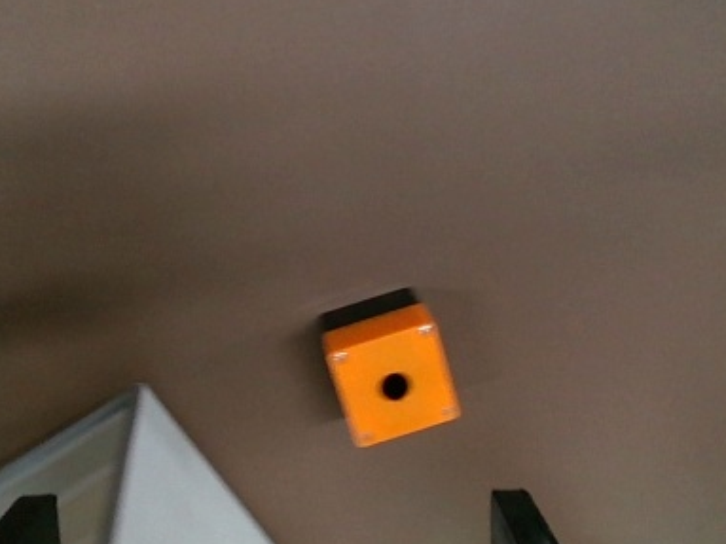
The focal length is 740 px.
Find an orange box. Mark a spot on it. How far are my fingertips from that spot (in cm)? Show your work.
Where the fingertips would meet: pixel (276, 505), depth ≈ 16.4 cm
Orange box: pixel (385, 357), depth ≈ 48.7 cm
Forward = object depth - fingertip depth = 48.7 - 16.4 = 32.3 cm
Right of the fingertips ≈ 5.1 cm
Down from the fingertips ≈ 1.9 cm
Straight-line distance = √(forward² + right² + down²) = √(32.3² + 5.1² + 1.9²) = 32.8 cm
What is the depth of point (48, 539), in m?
0.14
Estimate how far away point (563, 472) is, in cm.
60.9
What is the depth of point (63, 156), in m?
0.48
